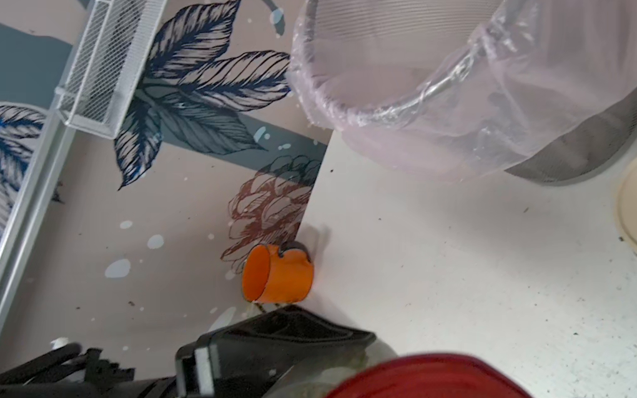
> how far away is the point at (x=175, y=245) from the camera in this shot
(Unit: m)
0.798 metres
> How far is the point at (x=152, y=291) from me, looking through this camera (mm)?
802 millimetres
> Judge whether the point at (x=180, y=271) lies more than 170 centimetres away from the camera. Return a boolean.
False
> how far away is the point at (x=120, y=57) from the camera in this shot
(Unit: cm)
64.6 centimetres
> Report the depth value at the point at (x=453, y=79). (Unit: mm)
218 millimetres
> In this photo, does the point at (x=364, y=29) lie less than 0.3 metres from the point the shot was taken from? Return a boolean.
False
